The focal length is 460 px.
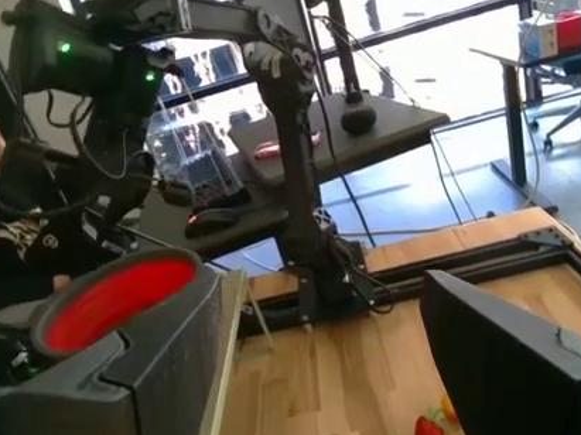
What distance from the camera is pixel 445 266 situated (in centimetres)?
77.1

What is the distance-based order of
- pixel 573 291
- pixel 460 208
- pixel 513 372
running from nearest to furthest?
pixel 513 372
pixel 573 291
pixel 460 208

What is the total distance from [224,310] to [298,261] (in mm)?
179

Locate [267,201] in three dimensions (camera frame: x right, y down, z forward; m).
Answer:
(-0.054, -0.039, 1.080)

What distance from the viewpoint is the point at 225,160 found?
1.361 m

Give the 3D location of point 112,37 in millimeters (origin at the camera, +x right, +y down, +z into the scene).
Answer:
(-164, -166, 414)

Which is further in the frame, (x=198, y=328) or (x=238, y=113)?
(x=238, y=113)

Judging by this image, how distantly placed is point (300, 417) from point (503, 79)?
239.6 centimetres

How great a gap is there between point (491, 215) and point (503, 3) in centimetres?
176.9

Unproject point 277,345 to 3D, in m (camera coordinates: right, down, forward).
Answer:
(-0.021, 0.203, 0.732)

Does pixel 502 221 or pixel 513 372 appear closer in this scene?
pixel 513 372

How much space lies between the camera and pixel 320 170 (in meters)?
1.022

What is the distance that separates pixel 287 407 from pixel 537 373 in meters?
0.596

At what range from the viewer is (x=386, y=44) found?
340.1 centimetres

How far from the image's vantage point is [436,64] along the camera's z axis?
135.19 inches

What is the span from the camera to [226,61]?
3.524 m

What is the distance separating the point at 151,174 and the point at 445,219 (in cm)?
234.6

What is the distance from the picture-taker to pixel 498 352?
75mm

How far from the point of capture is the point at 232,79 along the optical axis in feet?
11.696

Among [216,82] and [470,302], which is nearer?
[470,302]

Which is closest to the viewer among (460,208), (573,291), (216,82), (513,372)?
(513,372)

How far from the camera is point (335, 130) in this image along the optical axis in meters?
1.176

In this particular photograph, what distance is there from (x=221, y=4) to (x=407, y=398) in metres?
0.527
